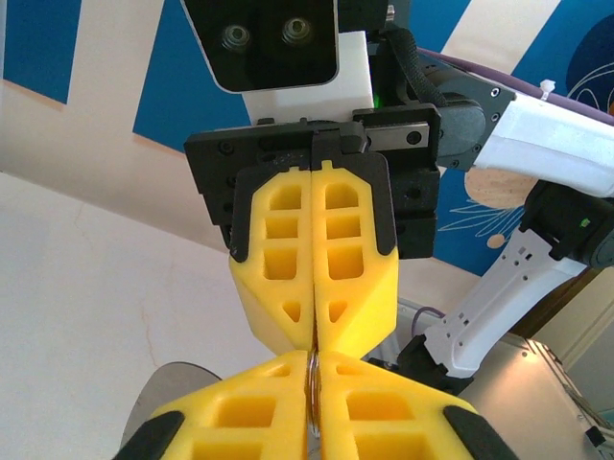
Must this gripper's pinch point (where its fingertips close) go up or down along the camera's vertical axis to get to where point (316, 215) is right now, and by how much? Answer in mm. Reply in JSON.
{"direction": "up", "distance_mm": 39}

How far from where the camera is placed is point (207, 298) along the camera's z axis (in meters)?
0.591

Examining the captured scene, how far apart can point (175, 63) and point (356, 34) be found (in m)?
0.561

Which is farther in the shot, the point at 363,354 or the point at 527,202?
the point at 527,202

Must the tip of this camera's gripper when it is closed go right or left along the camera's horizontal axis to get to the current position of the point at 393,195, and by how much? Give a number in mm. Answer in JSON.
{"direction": "right", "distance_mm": 35}

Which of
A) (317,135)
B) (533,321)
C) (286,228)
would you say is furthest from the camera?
(533,321)

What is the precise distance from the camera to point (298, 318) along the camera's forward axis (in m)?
0.104

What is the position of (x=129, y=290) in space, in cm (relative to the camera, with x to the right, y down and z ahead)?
(-25.6, 8.8, 53.8)

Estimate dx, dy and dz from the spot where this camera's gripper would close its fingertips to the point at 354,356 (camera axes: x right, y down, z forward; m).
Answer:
(0.012, 0.001, 0.013)

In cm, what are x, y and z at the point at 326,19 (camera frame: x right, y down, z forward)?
(0.5, -6.0, 10.8)

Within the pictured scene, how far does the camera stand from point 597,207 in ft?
1.169

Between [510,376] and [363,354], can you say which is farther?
[510,376]

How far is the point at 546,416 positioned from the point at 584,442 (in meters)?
0.077

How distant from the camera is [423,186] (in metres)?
0.157

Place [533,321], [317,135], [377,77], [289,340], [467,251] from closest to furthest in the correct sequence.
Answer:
[289,340]
[317,135]
[377,77]
[467,251]
[533,321]

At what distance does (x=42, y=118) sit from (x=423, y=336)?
0.710 meters

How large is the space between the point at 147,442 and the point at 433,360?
484mm

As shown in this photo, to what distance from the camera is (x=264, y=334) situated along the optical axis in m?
0.112

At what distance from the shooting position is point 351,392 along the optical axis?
0.232ft

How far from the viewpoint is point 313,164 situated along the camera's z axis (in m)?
0.129

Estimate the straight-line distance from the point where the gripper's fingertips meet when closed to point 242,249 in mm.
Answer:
41

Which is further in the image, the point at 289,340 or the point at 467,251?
the point at 467,251

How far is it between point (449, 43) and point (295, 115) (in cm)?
55.3

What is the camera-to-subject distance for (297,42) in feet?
0.370

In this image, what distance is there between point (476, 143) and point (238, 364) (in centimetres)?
42.1

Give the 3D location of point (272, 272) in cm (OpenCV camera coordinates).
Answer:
(-1.1, 1.3, 11.5)

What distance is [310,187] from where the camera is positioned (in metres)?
0.124
